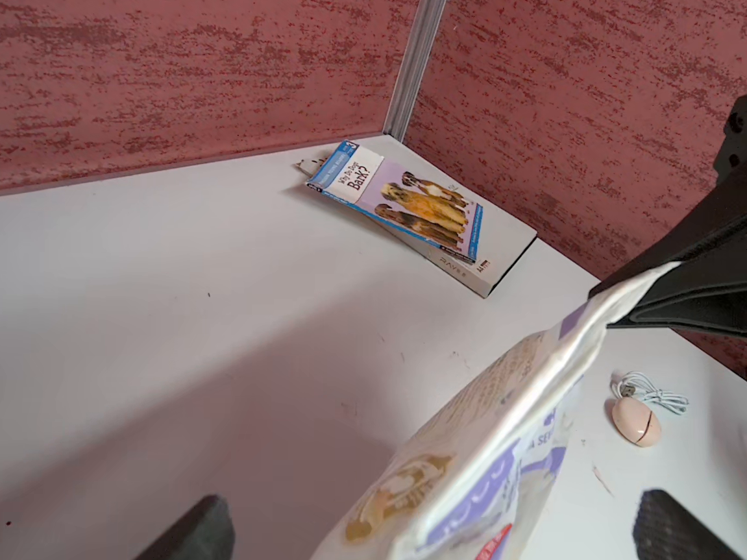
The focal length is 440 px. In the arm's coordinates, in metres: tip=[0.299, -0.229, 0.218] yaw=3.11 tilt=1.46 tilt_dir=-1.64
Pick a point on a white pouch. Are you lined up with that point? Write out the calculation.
White pouch: at (488, 450)
Spot straight below the gripper: (414, 546)
Gap right in the image ≈ 0.016 m
Gap up in the image ≈ 0.021 m
Image right, in the arm's axes = (cos(yaw), sin(yaw)) = (cos(3.11), sin(3.11)) = (-1.000, 0.032)
Image up, in the arm's axes = (-sin(yaw), cos(yaw)) = (-0.032, -1.000)
Move = gap right × image right + gap up × image up = 0.016 × (-1.000, 0.032) + 0.021 × (-0.032, -1.000) = (-0.017, -0.020) m
New position = tip + move = (0.299, -0.229) + (-0.017, -0.020) = (0.282, -0.249) m
Length of the move = √((-0.017)² + (-0.020)²) = 0.026 m
Lined up (within 0.02 m)? 0.026 ≥ 0.02, so no
